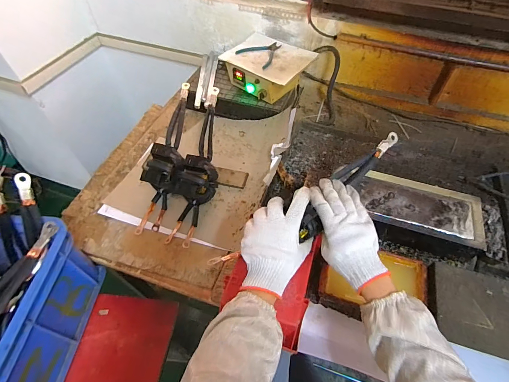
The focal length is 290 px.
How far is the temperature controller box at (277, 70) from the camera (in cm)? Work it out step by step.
Endpoints: (228, 50), (295, 88)
Physical span ≈ 25.1 cm
Apparent span = √((295 - 228)² + (88 - 50)²) = 77 px
Distance = focal length × physical span / apparent span = 290 × 25.1 / 77 = 94.5 cm
